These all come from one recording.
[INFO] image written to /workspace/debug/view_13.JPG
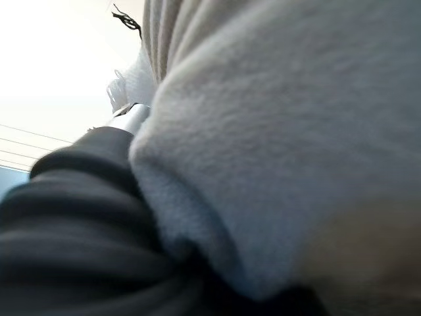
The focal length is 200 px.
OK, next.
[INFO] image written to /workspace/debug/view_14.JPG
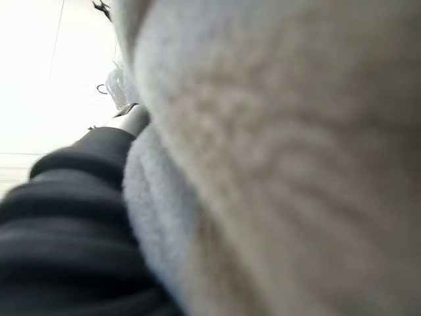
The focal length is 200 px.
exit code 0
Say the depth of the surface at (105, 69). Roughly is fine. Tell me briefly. The camera is 5 feet from the surface at (105, 69).
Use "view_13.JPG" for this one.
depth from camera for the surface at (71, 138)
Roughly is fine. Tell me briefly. Depth: 5 feet.
